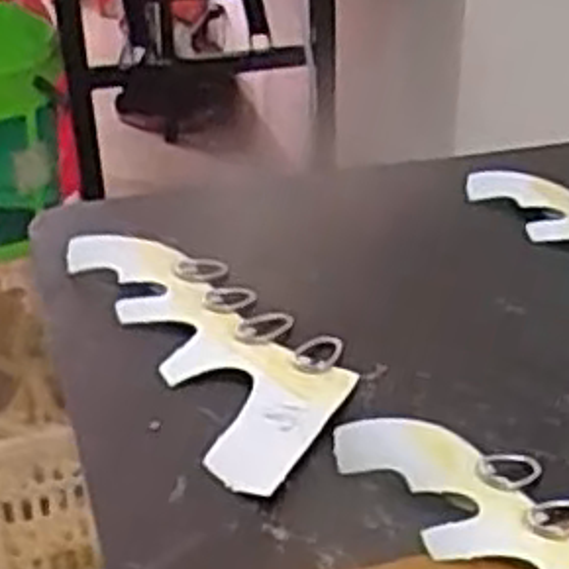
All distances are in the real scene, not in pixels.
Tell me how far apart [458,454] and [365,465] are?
4.0cm

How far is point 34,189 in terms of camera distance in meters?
1.432

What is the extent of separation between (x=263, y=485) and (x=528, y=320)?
19.2cm

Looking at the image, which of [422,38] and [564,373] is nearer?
[564,373]

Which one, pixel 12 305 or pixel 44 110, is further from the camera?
pixel 12 305

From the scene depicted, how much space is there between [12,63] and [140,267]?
2.993 feet

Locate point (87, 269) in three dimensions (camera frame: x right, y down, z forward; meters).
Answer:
(-0.107, -0.008, 0.618)

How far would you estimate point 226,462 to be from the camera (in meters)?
0.473

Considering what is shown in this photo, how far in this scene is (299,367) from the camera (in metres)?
0.538

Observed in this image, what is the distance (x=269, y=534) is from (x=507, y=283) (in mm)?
238

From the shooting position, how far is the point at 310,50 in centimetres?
157.5

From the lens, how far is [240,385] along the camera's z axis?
52.8cm

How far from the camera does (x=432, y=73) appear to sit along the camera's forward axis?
1.583 m

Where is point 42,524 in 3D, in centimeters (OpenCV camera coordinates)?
(-27.2, 27.0, 125.4)

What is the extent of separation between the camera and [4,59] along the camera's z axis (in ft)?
4.746

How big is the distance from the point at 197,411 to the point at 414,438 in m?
0.104

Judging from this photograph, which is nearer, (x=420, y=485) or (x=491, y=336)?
(x=420, y=485)

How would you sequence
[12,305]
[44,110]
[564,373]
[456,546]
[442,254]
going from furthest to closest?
[12,305]
[44,110]
[442,254]
[564,373]
[456,546]

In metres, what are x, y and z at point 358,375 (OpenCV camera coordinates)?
(0.035, 0.044, 0.534)

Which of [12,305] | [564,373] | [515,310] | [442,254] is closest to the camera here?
[564,373]

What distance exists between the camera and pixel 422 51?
1560mm

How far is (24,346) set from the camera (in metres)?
1.666

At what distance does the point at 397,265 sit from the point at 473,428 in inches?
6.92
